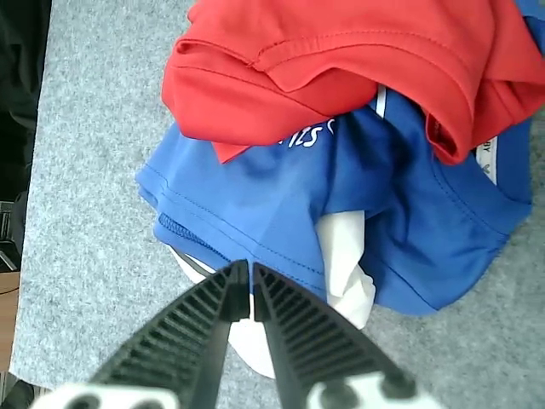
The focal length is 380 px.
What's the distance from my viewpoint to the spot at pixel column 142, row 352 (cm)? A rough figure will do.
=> Close to 9 cm.
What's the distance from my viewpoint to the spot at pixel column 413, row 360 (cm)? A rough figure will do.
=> Close to 24 cm.
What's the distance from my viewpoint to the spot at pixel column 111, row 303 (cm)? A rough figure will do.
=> Close to 34 cm.
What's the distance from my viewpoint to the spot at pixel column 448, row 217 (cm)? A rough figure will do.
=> Close to 23 cm.
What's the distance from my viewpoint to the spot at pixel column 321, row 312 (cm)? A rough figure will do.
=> Close to 10 cm.
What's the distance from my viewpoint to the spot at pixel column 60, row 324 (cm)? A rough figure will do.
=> Close to 37 cm.
